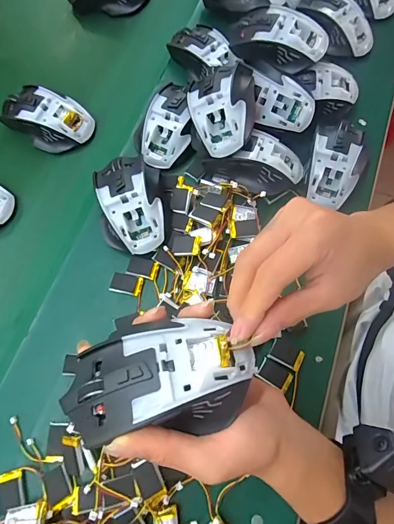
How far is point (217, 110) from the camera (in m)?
0.369
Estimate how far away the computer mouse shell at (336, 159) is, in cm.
41.1
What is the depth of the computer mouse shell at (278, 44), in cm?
42.7
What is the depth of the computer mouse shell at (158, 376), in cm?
22.4
